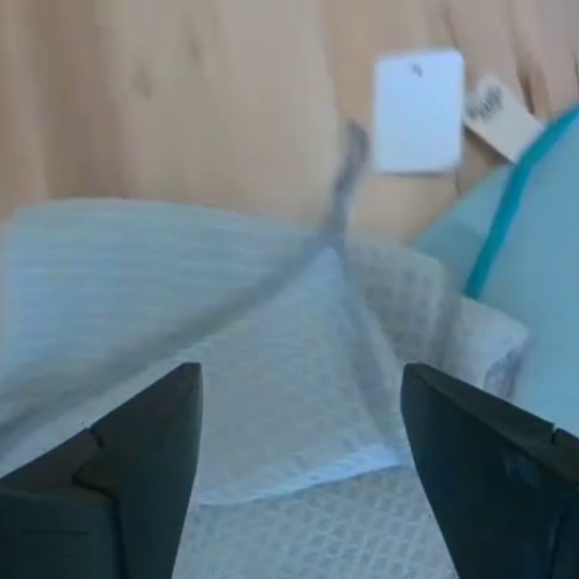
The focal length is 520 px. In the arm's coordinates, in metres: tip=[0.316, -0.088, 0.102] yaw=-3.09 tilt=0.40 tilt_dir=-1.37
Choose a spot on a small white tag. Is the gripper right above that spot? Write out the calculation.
Small white tag: pixel (499, 119)
Spot straight below the gripper: (296, 349)
Offset right in the picture ≈ 0.084 m
Offset up in the picture ≈ 0.095 m
Picture right, in the arm's axes = (cos(yaw), sin(yaw)) = (cos(-3.09), sin(-3.09)) = (-0.999, -0.052)
Picture up, in the arm's axes = (-sin(yaw), cos(yaw)) = (0.052, -0.999)
Move = offset right × picture right + offset up × picture up = 0.084 × (-0.999, -0.052) + 0.095 × (0.052, -0.999) = (-0.079, -0.099) m
New position = tip + move = (0.316, -0.088) + (-0.079, -0.099) = (0.237, -0.187) m
Length of the move = √((-0.079)² + (-0.099)²) = 0.127 m
Lined up (within 0.02 m)? 0.127 ≥ 0.02, so no
